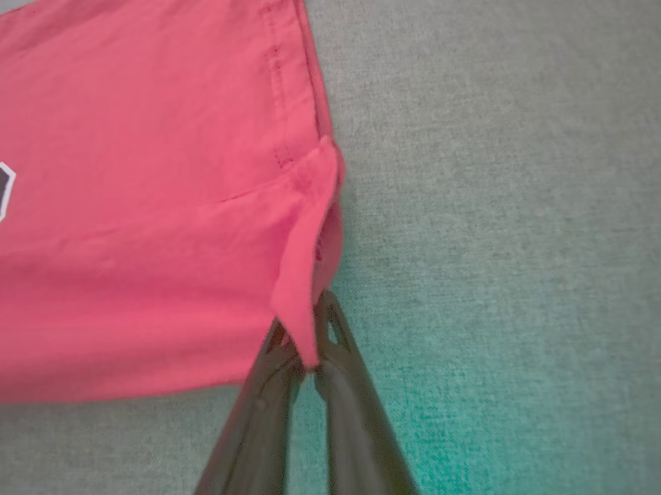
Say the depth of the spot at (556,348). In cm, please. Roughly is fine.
11 centimetres
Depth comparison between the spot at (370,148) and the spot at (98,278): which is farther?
the spot at (370,148)
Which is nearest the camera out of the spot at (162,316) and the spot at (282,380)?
the spot at (282,380)
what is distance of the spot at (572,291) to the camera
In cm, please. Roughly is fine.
11 centimetres
